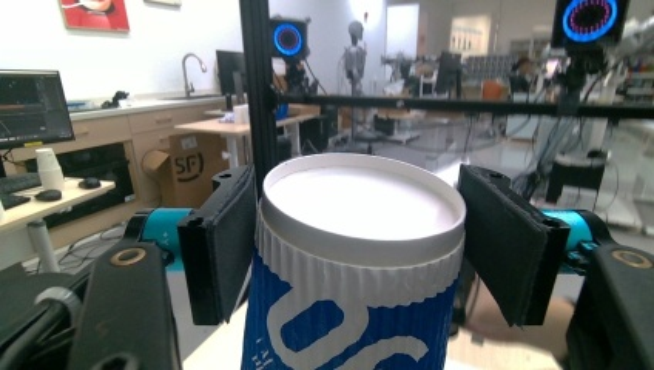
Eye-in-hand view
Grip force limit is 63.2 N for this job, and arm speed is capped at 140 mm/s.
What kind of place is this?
It looks like an indoor lab or workshop with desks, monitors and equipment.
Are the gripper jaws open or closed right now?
They're open partway, with one black pad on each side of a blue and white container.
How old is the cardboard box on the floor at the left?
Can't tell the box's age from a photo.
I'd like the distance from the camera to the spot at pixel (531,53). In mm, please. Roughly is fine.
Roughly 4273 mm
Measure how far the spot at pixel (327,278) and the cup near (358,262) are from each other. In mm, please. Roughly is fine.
Roughly 8 mm
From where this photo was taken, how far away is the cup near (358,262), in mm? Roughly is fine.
Roughly 73 mm
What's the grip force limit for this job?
The grip force limit is 63.2 N.
